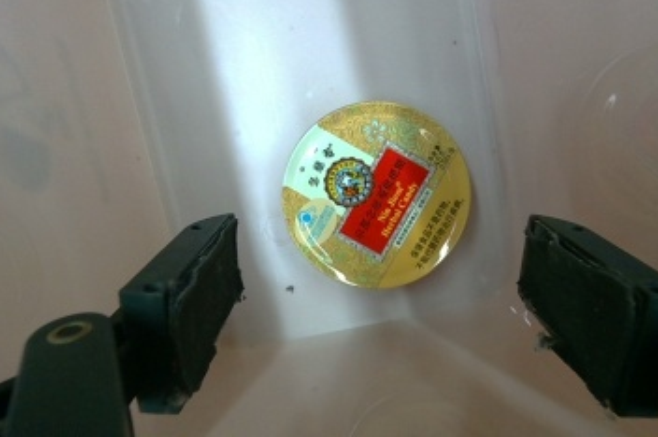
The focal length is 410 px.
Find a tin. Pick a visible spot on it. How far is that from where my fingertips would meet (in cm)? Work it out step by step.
Where the fingertips would meet: pixel (375, 236), depth ≈ 11.2 cm
Tin: pixel (376, 193), depth ≈ 14.9 cm
Forward = object depth - fingertip depth = 14.9 - 11.2 = 3.7 cm
Right of the fingertips ≈ 0.3 cm
Down from the fingertips ≈ -1.3 cm
Total distance = √(forward² + right² + down²) = √(3.7² + 0.3² + (-1.3)²) = 3.9 cm
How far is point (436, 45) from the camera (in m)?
0.164
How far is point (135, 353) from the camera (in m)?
0.067
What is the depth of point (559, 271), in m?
0.083
